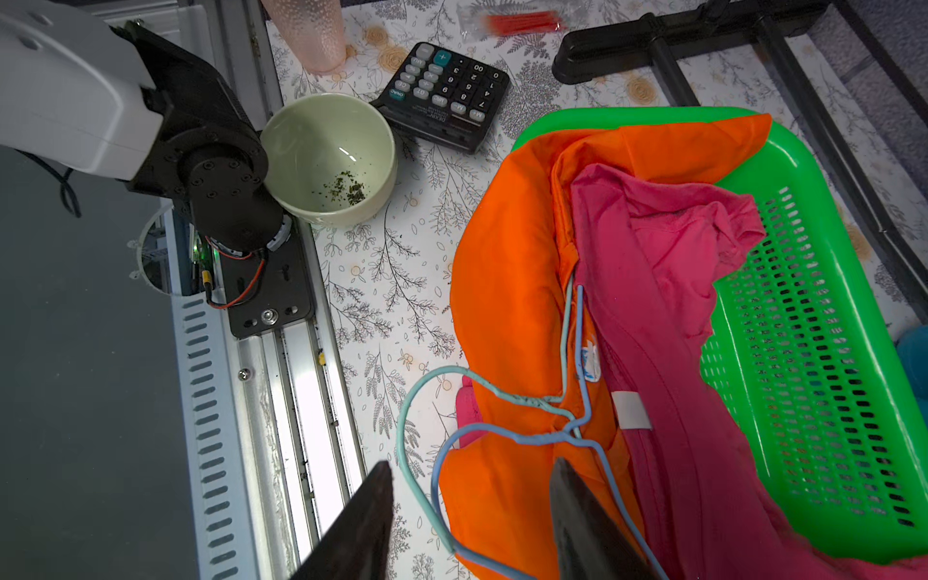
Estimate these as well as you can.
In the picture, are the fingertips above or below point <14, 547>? Above.
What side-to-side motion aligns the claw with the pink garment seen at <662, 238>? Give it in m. Right: 0.176 m.
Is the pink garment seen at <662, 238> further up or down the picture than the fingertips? Up.
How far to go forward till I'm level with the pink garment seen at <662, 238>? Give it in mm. 227 mm.
